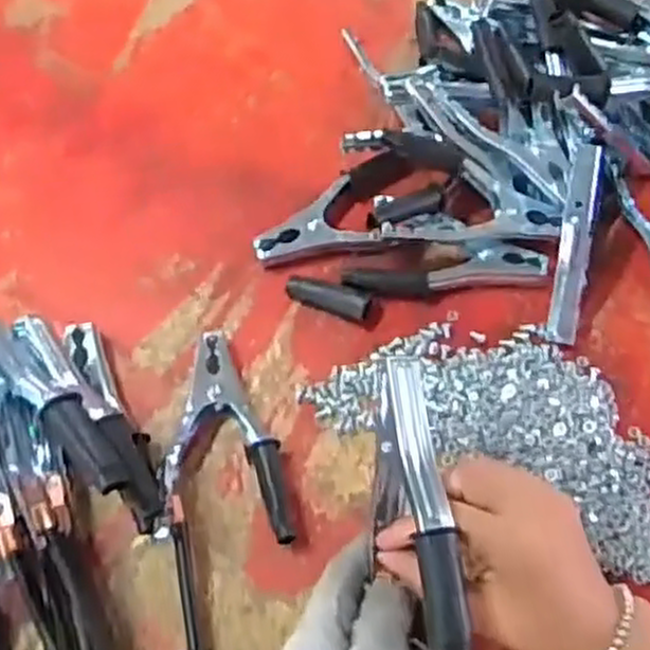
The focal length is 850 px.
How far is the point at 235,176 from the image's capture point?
0.67 meters

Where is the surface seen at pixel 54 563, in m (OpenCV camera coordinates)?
(-0.150, 0.132, 0.511)

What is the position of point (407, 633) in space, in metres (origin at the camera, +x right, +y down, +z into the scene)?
(0.041, 0.149, 0.427)

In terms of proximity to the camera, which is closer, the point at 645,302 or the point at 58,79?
the point at 645,302

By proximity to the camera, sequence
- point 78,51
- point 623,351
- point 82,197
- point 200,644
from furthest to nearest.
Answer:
1. point 78,51
2. point 82,197
3. point 623,351
4. point 200,644

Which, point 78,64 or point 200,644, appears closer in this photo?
point 200,644

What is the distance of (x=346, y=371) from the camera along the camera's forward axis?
23.13 inches

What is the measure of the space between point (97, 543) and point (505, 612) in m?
0.26

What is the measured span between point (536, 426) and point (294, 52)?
14.83 inches

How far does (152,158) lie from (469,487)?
38.4 cm

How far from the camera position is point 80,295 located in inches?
24.58

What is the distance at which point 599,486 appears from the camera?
541 millimetres

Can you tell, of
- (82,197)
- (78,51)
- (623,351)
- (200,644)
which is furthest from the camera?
(78,51)

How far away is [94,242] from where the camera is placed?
64.3 centimetres

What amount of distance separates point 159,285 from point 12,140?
0.18m

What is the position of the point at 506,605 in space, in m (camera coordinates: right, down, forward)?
(0.089, 0.135, 0.419)

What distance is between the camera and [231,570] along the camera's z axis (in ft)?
1.78

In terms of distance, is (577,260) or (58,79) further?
(58,79)

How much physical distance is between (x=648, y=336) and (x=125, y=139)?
43.0 centimetres

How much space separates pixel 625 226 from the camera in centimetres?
63.1

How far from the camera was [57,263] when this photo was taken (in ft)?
2.09

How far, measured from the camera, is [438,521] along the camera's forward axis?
16.04 inches

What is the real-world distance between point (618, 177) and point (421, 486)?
0.34 meters
